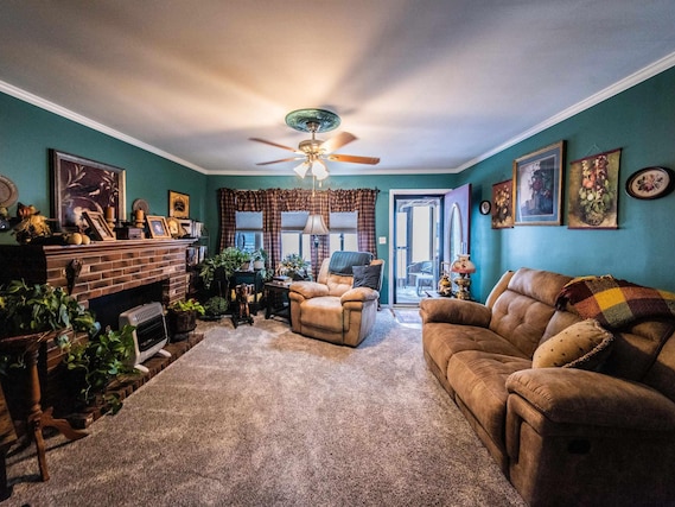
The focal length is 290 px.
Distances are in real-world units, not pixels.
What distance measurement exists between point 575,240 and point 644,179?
0.71 meters

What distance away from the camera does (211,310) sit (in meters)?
4.37

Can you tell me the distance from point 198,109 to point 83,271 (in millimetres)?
1661

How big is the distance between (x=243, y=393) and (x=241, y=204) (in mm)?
3540

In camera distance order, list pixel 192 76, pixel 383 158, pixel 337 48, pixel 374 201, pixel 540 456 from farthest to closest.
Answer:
pixel 374 201
pixel 383 158
pixel 192 76
pixel 337 48
pixel 540 456

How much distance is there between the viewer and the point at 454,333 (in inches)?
100

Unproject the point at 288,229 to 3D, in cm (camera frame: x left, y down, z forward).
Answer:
(92, -44, 538)

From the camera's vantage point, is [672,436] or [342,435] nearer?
[672,436]

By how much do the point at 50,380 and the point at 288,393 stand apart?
171 centimetres

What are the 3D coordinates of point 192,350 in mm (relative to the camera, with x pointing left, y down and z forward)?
(1650, 1104, 3261)

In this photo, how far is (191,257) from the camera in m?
4.37

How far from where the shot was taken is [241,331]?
389 centimetres

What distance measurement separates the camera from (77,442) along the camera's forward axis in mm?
1865

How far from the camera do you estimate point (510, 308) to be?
2680 millimetres

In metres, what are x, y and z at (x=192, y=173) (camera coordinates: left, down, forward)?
(2.41, -1.31, 4.76)

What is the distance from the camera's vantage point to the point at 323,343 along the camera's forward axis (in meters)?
3.54

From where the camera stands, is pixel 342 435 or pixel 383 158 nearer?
pixel 342 435

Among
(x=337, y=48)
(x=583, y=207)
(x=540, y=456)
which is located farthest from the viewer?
(x=583, y=207)

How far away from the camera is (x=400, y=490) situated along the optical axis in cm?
155

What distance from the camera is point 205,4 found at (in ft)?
4.45

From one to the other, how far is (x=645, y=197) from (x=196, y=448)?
3.39m

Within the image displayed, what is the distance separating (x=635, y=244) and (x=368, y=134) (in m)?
2.43

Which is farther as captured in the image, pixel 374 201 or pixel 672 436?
pixel 374 201
